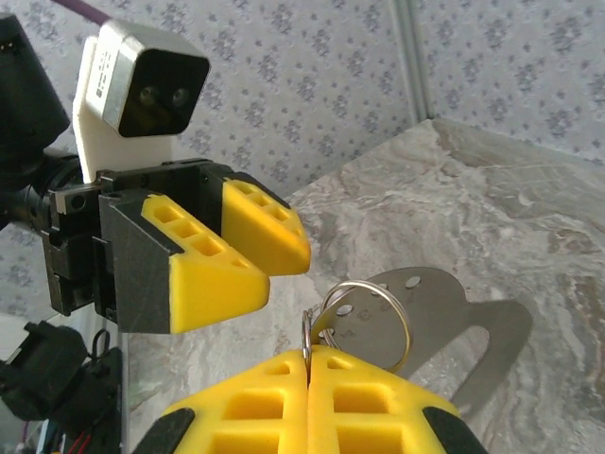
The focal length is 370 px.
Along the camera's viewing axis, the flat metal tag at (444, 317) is 16.3 inches out.
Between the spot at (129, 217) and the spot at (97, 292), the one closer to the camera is the spot at (129, 217).
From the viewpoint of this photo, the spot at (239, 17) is 24.8 inches away.
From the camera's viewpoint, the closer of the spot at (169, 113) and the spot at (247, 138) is the spot at (169, 113).
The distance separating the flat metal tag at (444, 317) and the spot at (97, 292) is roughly 14.2 inches.
